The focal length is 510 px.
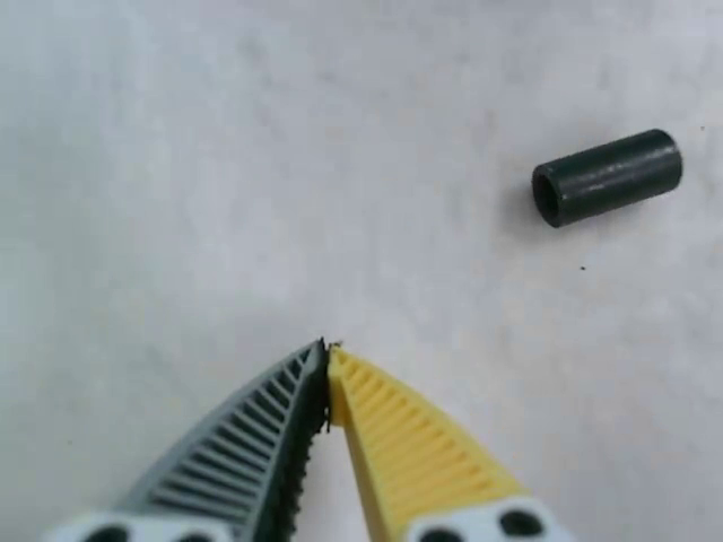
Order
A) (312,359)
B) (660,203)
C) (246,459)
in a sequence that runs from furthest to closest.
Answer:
(660,203) → (312,359) → (246,459)

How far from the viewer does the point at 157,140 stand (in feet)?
0.577

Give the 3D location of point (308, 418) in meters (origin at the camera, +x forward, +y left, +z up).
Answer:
(0.109, 0.012, -0.031)

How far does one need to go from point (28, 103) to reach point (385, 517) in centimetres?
19.1

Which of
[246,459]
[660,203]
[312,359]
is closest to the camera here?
[246,459]

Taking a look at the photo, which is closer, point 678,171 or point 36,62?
point 678,171

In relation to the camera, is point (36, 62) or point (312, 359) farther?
point (36, 62)

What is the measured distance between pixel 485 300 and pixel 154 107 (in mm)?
131

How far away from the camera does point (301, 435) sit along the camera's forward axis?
102 mm

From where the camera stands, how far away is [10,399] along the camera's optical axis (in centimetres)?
15.9

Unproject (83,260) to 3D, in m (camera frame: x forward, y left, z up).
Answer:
(0.168, 0.092, 0.004)

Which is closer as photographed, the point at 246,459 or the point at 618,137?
the point at 246,459

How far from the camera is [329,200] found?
0.543 ft

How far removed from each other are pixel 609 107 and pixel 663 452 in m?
0.105

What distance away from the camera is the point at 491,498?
0.081m

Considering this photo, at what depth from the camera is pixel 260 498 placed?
0.268 feet

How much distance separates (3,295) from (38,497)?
2.59 inches

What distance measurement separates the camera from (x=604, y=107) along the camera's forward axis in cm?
16.5

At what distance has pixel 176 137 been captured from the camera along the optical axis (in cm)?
17.5

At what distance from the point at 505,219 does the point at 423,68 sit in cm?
6.0

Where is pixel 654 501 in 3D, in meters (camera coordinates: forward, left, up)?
(0.139, -0.079, -0.062)

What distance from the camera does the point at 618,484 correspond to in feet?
0.460

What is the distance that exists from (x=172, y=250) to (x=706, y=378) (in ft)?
0.542
